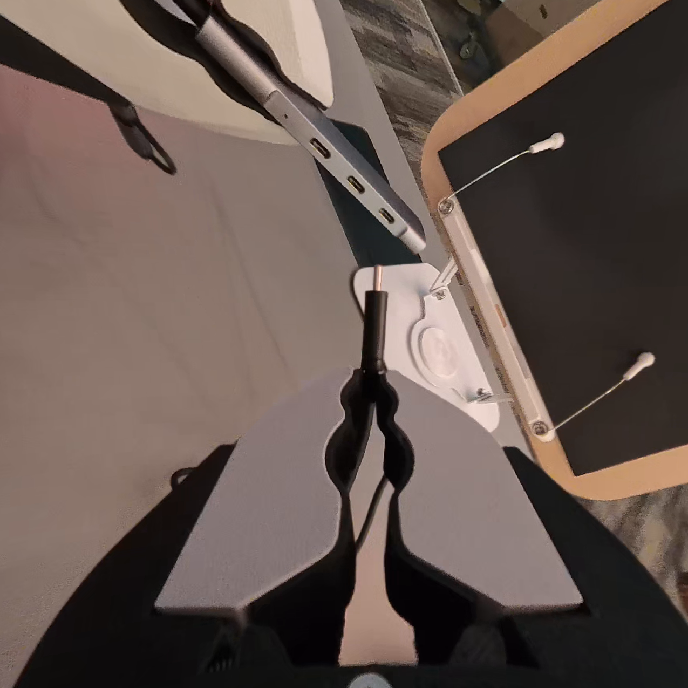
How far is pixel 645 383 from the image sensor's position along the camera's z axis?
0.304 m

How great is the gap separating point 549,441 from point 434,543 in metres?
0.304

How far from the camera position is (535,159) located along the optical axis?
339 mm

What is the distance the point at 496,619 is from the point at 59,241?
34.3 cm

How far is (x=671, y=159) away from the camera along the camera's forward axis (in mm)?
303

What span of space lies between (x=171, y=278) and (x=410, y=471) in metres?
0.307

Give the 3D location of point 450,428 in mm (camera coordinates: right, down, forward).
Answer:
(25, 21, 98)

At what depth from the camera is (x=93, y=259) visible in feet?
1.050

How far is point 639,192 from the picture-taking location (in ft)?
1.016

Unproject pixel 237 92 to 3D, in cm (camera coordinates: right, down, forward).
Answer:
(-3.2, -7.6, 15.2)

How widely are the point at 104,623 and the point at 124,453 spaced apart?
24.3 cm

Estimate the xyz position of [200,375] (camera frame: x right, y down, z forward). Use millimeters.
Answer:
(-103, 27, 329)

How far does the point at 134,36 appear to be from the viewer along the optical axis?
0.135 meters

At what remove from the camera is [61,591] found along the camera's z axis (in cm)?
23.2

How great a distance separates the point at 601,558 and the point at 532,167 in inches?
13.29

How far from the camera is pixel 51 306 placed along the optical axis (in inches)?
11.48

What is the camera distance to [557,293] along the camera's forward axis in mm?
330
